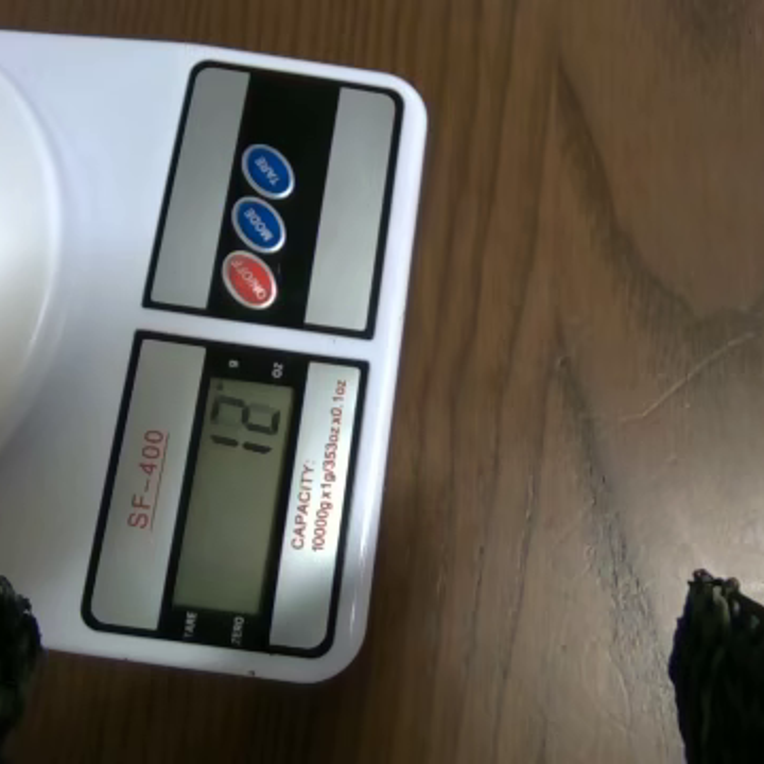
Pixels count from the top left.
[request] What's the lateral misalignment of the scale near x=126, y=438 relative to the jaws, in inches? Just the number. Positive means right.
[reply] -2.1
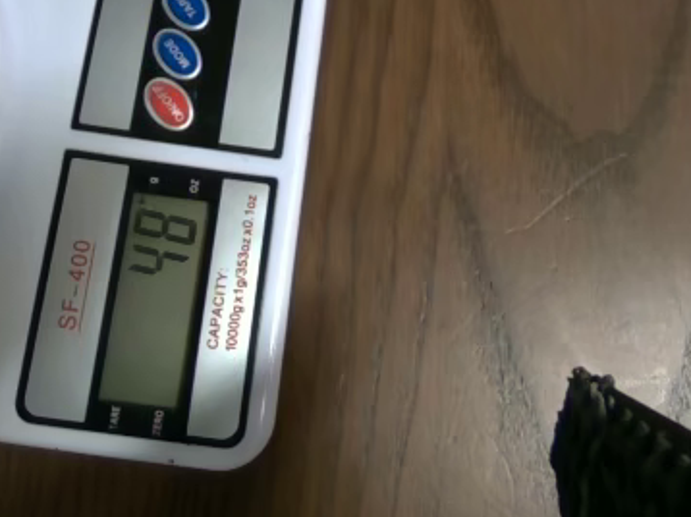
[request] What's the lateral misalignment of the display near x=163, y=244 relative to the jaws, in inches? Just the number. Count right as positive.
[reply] -1.0
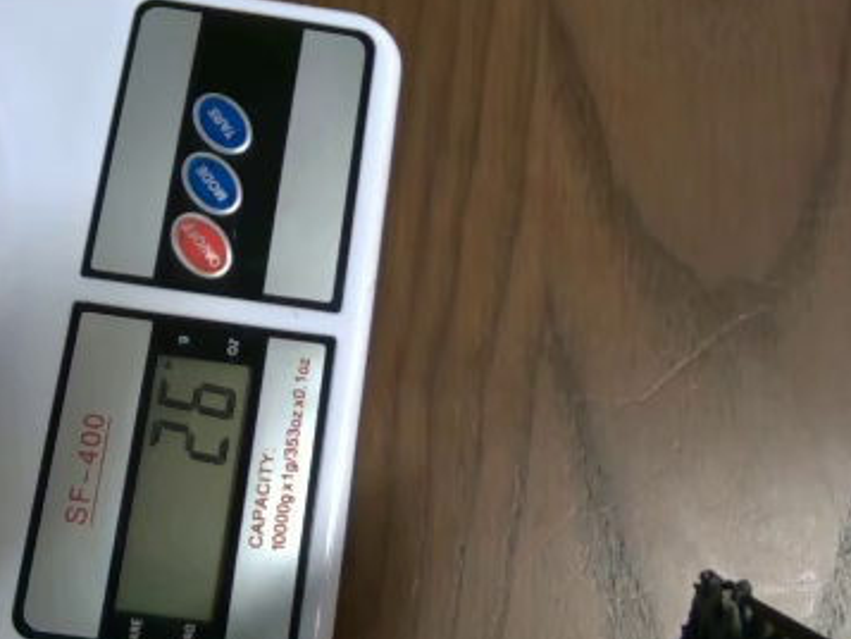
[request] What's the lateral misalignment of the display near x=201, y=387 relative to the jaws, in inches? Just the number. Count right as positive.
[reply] -1.0
